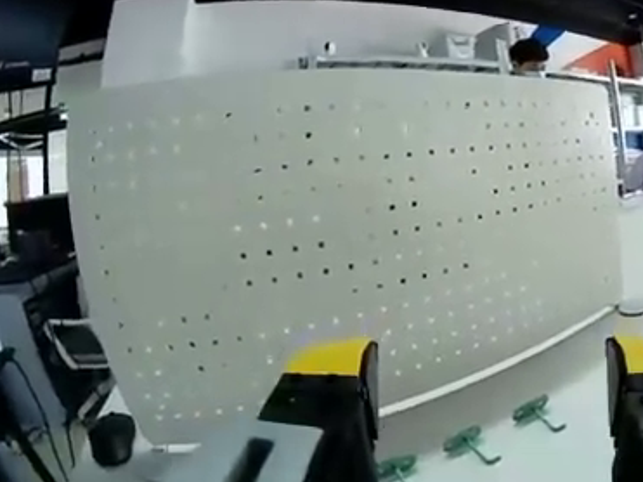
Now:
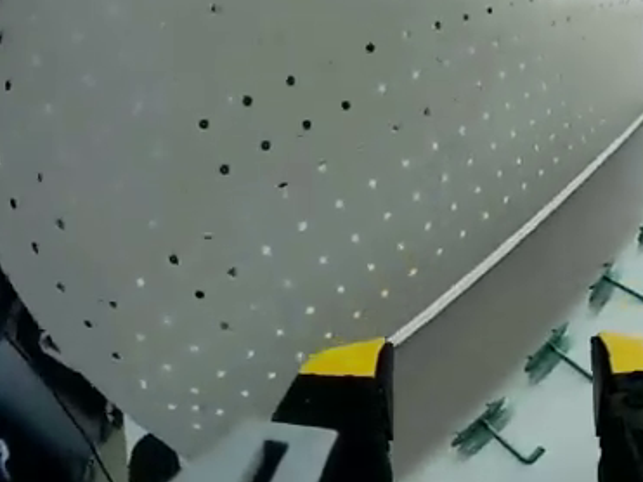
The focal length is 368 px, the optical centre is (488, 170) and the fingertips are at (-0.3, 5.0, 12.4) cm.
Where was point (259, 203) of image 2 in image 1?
[268, 307]
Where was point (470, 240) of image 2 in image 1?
[423, 372]
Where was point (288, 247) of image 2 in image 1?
[277, 339]
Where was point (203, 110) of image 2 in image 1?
[244, 247]
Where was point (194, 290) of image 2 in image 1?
[214, 339]
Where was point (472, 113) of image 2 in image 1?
[432, 287]
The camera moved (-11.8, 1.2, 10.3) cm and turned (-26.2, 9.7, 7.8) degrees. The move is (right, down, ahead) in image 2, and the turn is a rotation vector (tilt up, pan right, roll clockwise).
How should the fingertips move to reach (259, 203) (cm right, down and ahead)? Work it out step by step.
Same point in image 1: (268, 307)
Lens distortion: too large to triangulate
Estimated depth ≈ 16.7 cm
Right of the camera ≈ -12.2 cm
Down from the camera ≈ 1.8 cm
From the fingertips = (right, down, depth) - fingertips = (-12.2, 1.8, 16.7) - (-0.3, 5.0, 12.4) = (-11.9, -3.2, 4.3) cm
Would the fingertips close on that exact spot? no
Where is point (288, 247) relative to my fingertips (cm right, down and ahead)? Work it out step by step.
Same point in image 1: (277, 339)
Lens distortion: too large to triangulate
Estimated depth ≈ 18.3 cm
Right of the camera ≈ -11.3 cm
Down from the camera ≈ 4.3 cm
From the fingertips = (right, down, depth) - fingertips = (-11.3, 4.3, 18.3) - (-0.3, 5.0, 12.4) = (-11.0, -0.7, 5.9) cm
Would the fingertips close on that exact spot? no
